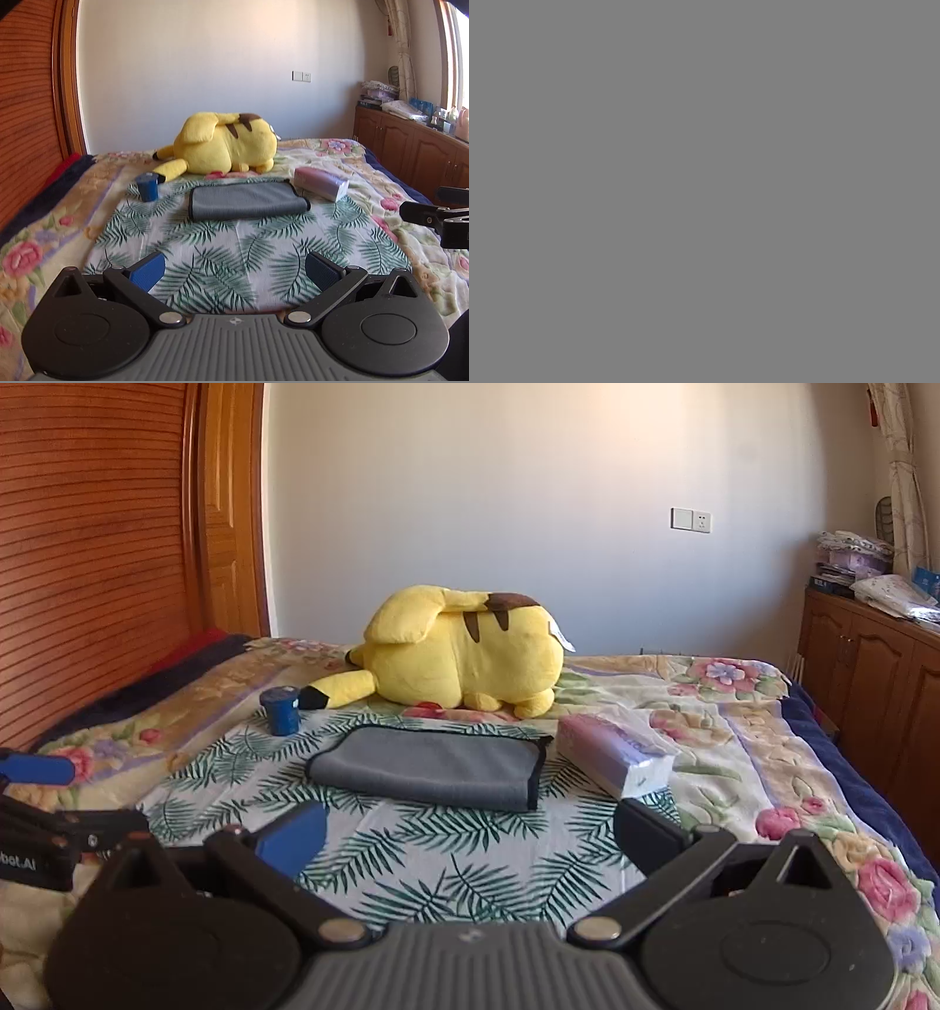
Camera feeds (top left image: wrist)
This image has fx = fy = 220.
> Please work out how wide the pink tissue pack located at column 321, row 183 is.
7.6 cm.
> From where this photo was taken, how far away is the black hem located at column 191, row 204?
52.3 cm.
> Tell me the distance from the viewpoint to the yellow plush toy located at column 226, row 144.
77.4 cm.
